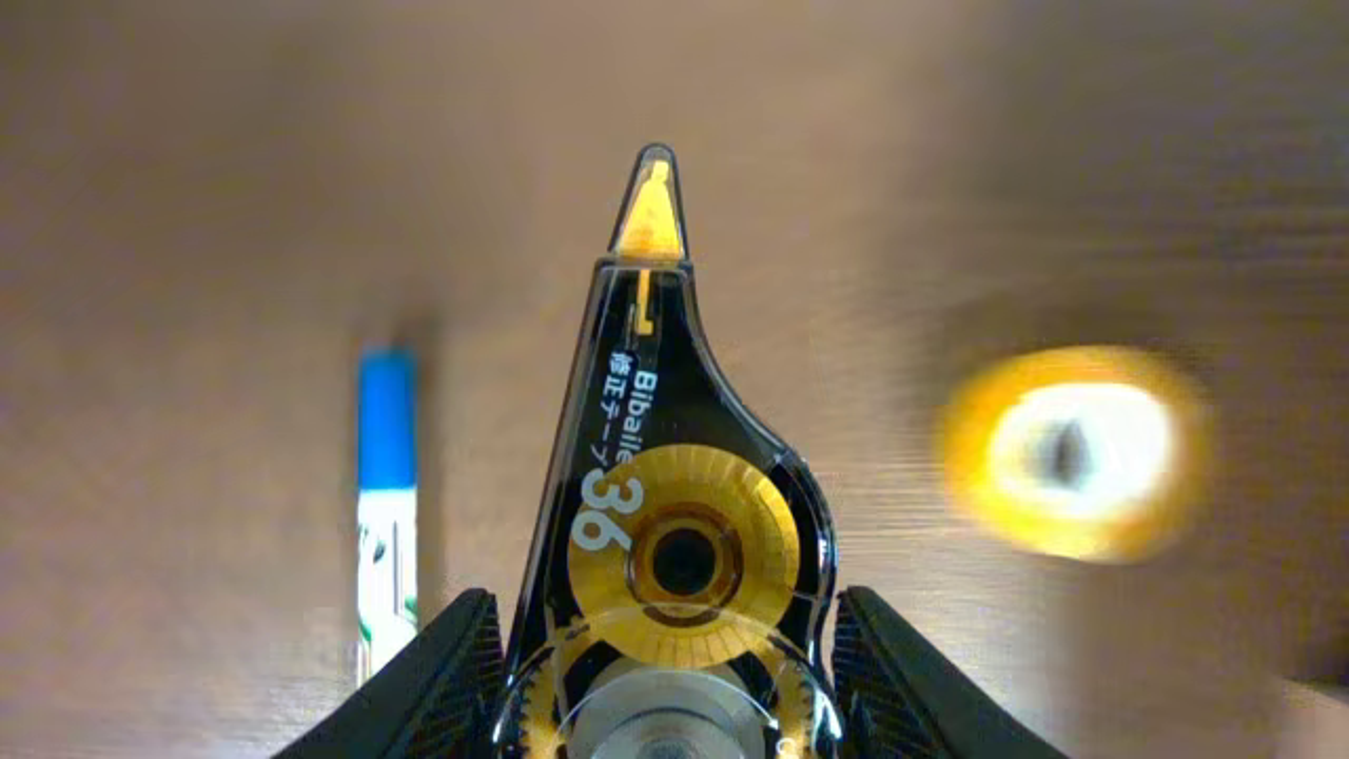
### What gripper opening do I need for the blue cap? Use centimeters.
1.5 cm

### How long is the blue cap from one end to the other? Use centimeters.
4.1 cm

